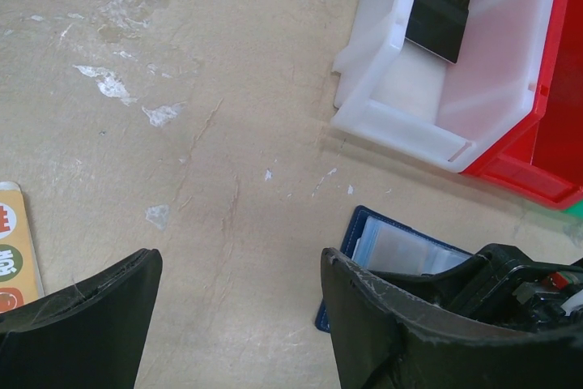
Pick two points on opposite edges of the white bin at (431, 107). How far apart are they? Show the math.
Real span ≈ 13.1 cm
Edge pixels: (340, 79), (535, 87)
Span in the image = √((535 - 340)² + (87 - 79)²) = 195 px
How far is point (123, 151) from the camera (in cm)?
23.4
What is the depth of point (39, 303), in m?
0.085
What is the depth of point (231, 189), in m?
0.255
